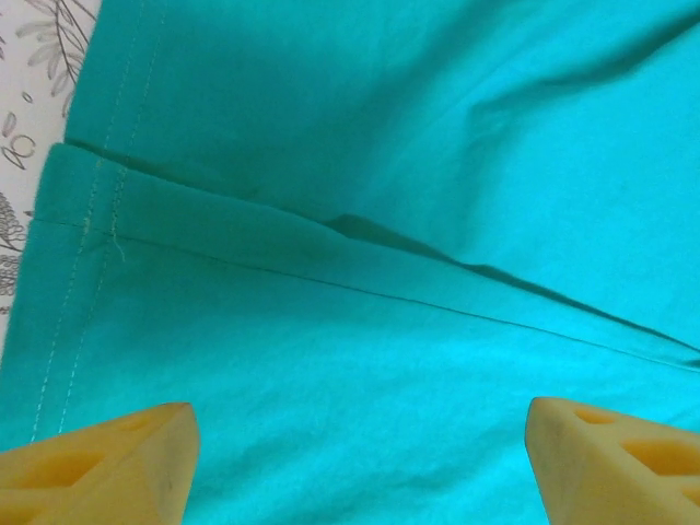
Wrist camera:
Depth aside, aligning with the doubled ridge seen at (383, 246) needs a move of one centimetre right and one centimetre up.
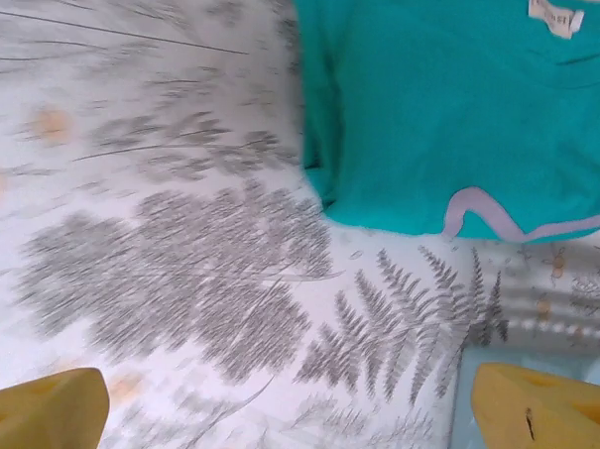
Depth aside, aligning with the small white tag seen at (554, 16) needs a move of sixteen centimetres right and nine centimetres up.
